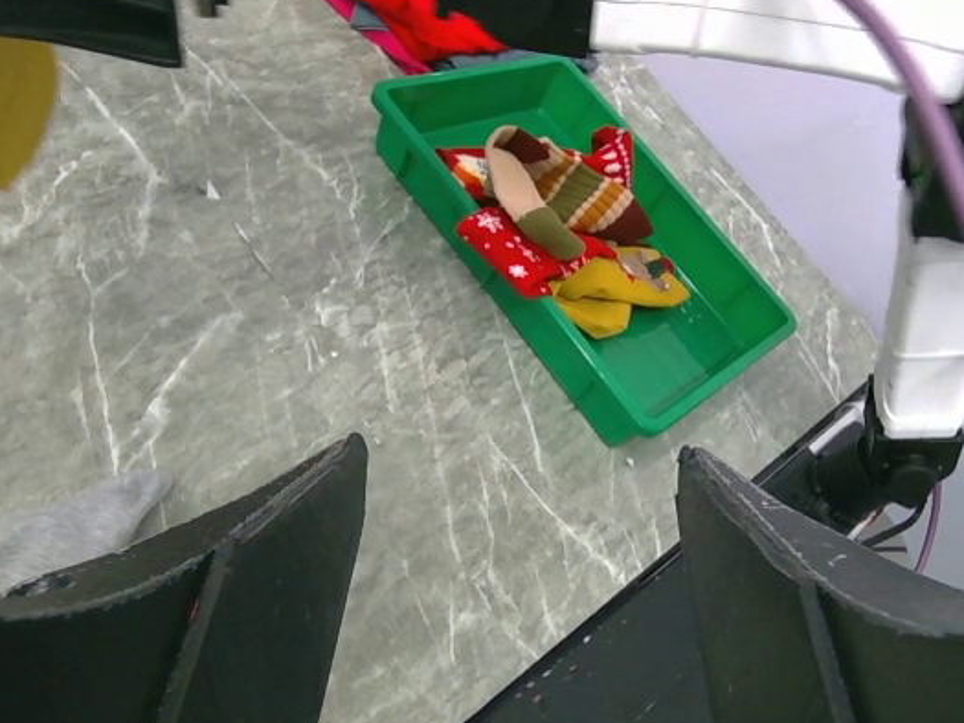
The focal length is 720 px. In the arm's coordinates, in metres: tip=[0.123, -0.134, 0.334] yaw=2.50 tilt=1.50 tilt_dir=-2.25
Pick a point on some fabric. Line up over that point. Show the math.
Fabric: at (11, 74)
Spot straight below the gripper: (285, 713)
Error right in the picture ≈ -0.193 m
Error up in the picture ≈ 0.220 m
Picture right, in the arm's axes = (cos(yaw), sin(yaw)) = (cos(2.50), sin(2.50)) = (-0.801, 0.598)
Picture up, in the arm's axes = (-sin(yaw), cos(yaw)) = (-0.598, -0.801)
Move = error right × picture right + error up × picture up = -0.193 × (-0.801, 0.598) + 0.220 × (-0.598, -0.801) = (0.023, -0.292) m
Target = tip + move = (0.123, -0.134) + (0.023, -0.292) = (0.146, -0.426) m
Distance to move = √(0.023² + (-0.292)²) = 0.293 m
Lined up before the move (within 0.02 m)? 0.293 ≥ 0.02, so no
